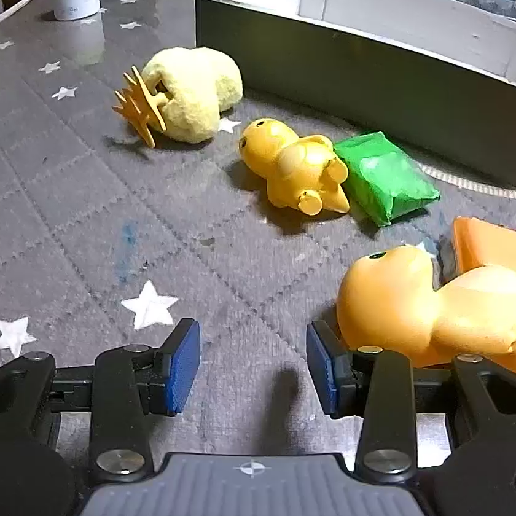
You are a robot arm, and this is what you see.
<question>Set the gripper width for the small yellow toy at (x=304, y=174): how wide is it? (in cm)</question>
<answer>roughly 3.8 cm</answer>
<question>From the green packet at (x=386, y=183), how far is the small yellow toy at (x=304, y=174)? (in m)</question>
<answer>roughly 0.046 m</answer>
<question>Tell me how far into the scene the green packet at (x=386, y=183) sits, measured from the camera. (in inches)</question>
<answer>roughly 9.2 in</answer>
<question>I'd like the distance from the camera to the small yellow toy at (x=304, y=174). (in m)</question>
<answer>roughly 0.225 m</answer>
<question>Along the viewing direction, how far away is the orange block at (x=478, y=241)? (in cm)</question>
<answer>roughly 20.6 cm</answer>
